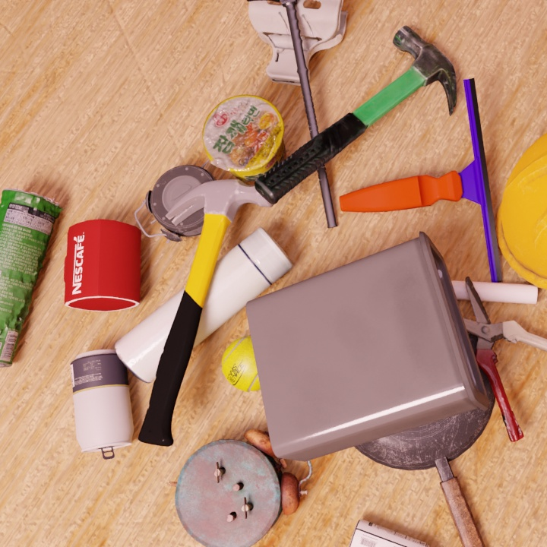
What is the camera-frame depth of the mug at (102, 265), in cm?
87.6
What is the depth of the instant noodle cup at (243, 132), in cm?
87.3
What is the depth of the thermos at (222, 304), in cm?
85.4
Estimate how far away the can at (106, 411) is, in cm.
83.7
